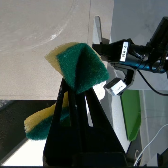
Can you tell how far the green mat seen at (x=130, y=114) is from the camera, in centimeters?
The depth is 98.3 cm.
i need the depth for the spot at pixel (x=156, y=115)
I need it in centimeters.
Its depth is about 110.8 cm.
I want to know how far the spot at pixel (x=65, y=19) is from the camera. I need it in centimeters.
The spot at pixel (x=65, y=19) sits about 30.2 cm away.
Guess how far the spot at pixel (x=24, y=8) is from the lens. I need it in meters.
0.270 m, roughly.
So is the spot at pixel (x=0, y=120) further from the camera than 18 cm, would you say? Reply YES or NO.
YES
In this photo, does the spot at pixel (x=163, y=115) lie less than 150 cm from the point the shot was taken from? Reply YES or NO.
YES
